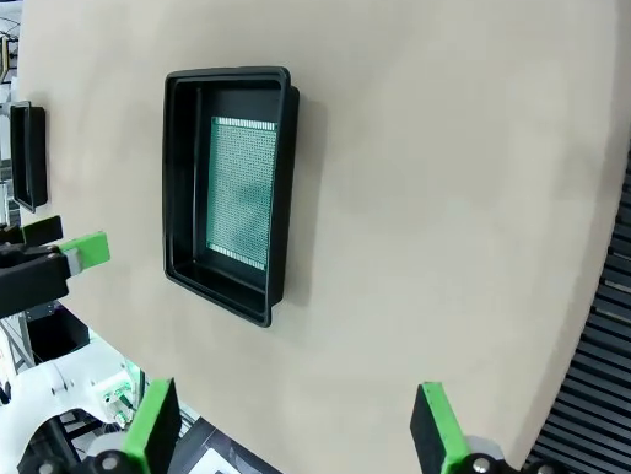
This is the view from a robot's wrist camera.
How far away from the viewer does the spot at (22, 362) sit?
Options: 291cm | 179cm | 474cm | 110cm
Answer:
179cm
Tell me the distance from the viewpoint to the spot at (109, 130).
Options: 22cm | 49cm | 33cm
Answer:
49cm
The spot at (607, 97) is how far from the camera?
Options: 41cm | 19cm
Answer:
19cm
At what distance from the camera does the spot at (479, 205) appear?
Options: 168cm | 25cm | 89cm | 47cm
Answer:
25cm
